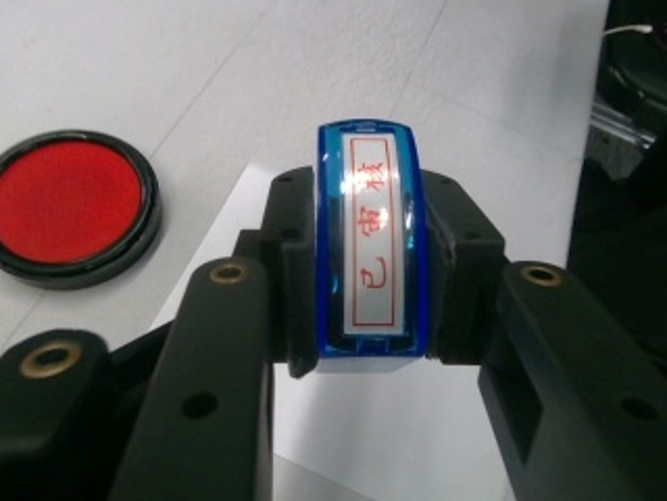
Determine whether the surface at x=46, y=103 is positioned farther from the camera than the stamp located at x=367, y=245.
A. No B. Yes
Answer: B.
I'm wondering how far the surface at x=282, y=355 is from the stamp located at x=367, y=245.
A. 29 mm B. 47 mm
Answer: A.
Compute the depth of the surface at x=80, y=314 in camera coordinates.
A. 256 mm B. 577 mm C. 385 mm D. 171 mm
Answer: D.
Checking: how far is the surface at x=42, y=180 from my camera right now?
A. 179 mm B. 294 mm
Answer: A.
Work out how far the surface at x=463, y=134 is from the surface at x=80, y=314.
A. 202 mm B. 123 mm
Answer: A.
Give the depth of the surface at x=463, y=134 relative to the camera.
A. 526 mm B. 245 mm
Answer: B.
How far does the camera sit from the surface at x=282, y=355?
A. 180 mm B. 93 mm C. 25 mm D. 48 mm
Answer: B.
